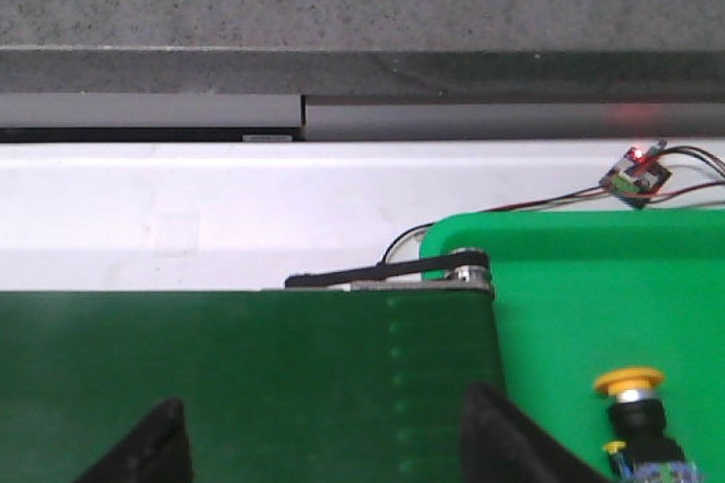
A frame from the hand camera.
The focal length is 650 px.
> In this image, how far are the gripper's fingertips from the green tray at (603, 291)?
14.3 in
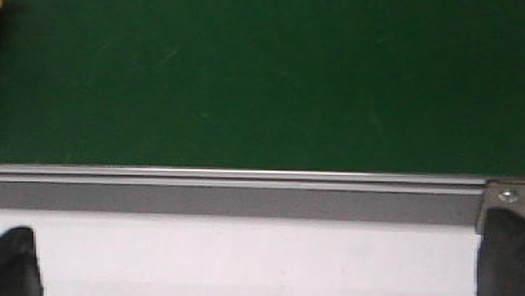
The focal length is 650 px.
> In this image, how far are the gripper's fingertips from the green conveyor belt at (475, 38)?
8.6 in
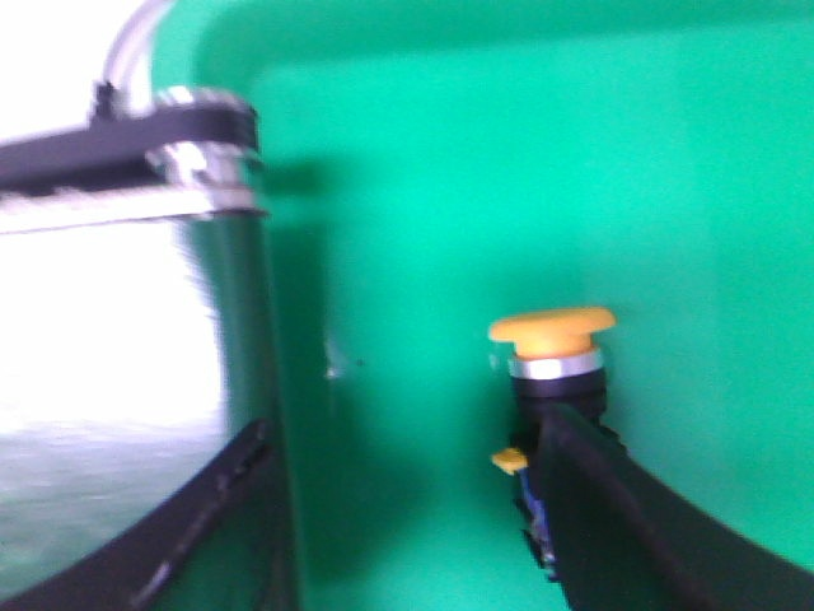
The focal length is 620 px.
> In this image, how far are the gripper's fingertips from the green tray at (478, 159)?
5.3 in
